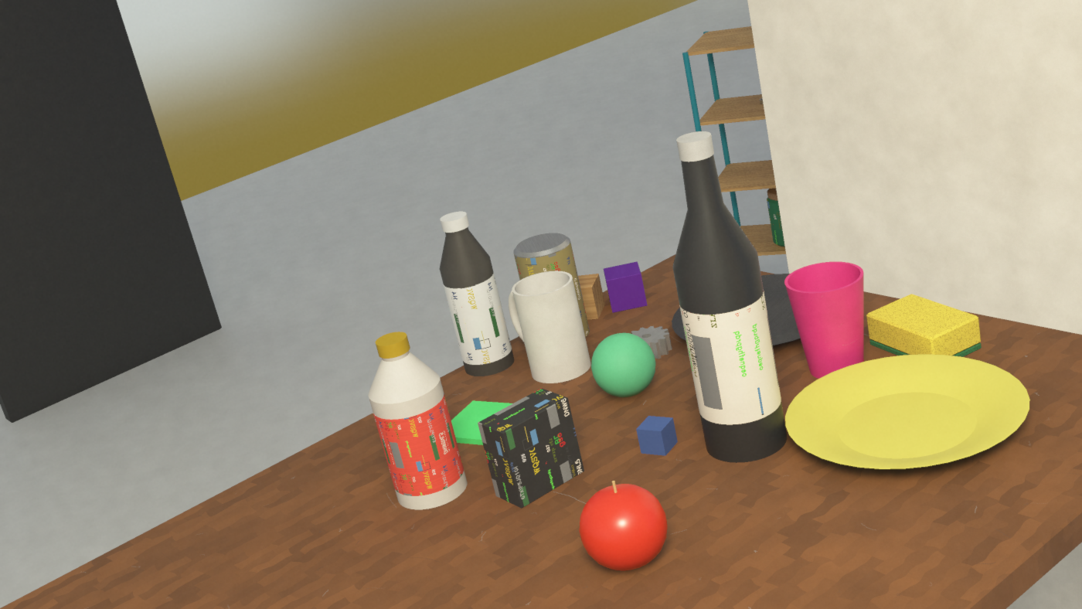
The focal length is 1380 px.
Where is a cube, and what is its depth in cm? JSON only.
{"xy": [625, 287], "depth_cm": 163.9}
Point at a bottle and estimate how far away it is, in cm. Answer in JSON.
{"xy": [725, 318], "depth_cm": 120.8}
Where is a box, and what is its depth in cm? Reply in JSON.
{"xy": [531, 447], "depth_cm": 126.3}
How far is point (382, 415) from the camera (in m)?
1.277
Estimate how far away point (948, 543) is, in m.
1.082
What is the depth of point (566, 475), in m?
1.296
